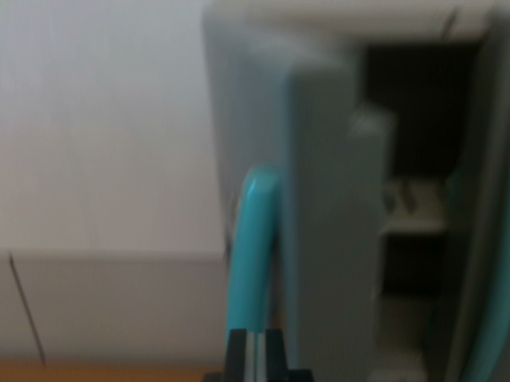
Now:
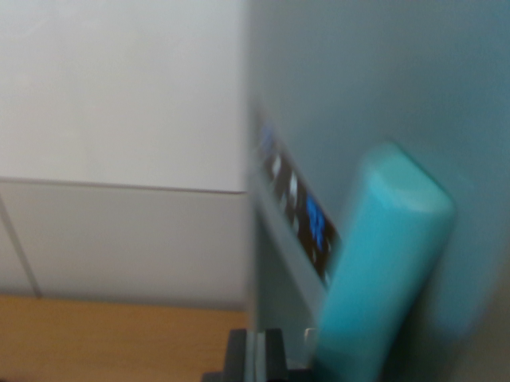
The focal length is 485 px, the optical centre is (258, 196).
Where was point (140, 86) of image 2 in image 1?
[131, 203]
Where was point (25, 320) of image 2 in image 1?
out of view
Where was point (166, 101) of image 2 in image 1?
[150, 213]
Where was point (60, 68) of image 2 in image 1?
[71, 194]
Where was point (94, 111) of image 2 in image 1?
[95, 224]
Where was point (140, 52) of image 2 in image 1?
[131, 179]
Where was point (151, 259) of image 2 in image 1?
[139, 351]
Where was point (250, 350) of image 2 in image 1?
on the gripper
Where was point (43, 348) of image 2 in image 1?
out of view
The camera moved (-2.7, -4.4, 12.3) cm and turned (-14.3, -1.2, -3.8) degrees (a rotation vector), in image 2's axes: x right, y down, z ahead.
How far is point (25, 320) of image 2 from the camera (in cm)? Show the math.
Match in image 1: out of view, so can't triangulate
Depth: about 54.3 cm
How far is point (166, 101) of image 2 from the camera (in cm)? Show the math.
Match in image 1: (150, 213)
Lens distortion: small
Without the rotation = (150, 213) rotated by (14.3, 1.2, 3.8) degrees = (161, 83)
Shift in y = 83 - 101 = -18 px
Pixels from centre = 83 - 196 = -113 px
Depth = (focal length * move down - pixels from centre * move ahead) / shift = (485 * (-4.4) - (-113) * 12.3) / (-18) = (-2134 - (-1389.9)) / (-18) = -744.1 / (-18) = 41.3 cm
